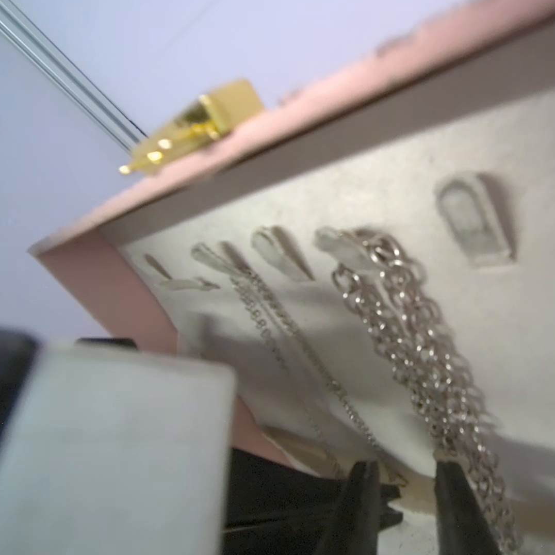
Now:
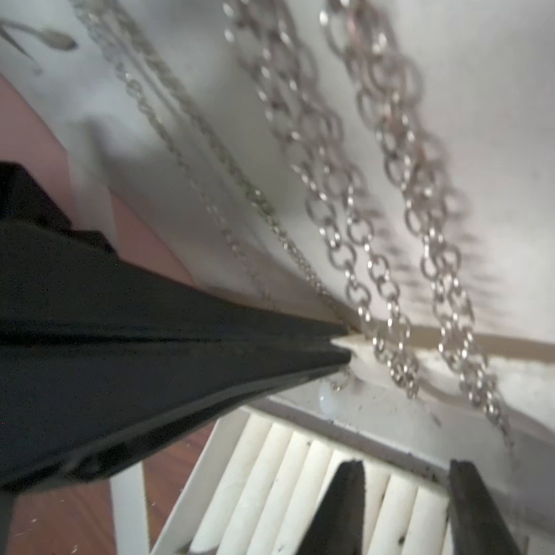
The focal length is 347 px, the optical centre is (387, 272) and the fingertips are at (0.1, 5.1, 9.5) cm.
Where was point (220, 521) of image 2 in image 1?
out of view
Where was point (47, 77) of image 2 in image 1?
[183, 292]
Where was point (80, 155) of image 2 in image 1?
[188, 333]
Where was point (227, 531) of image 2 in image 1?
out of view
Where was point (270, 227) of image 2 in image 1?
[341, 403]
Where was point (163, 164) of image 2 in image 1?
[258, 348]
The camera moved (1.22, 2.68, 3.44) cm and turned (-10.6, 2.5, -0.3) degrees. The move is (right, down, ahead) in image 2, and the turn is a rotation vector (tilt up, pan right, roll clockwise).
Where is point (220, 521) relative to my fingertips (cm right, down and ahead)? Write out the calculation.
Same point in image 1: out of view, so can't triangulate
Depth: about 15.8 cm
Right of the camera: about -7.7 cm
Down from the camera: about 10.6 cm
Offset = (right, down, depth) - fingertips = (-7.7, 10.6, 15.8) - (0.1, 5.1, 9.5) = (-7.8, 5.5, 6.3) cm
Between the fingers? no
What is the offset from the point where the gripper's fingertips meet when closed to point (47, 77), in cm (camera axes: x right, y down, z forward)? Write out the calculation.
Same point in image 1: (183, 292)
Lens distortion: small, but non-square pixels can throw off triangulation
Depth: about 9.9 cm
Right of the camera: about -9.7 cm
Down from the camera: about -5.2 cm
Offset = (right, down, depth) - fingertips = (-9.7, -5.2, 9.9) - (0.1, 5.1, 9.5) = (-9.8, -10.3, 0.4) cm
Between the fingers? no
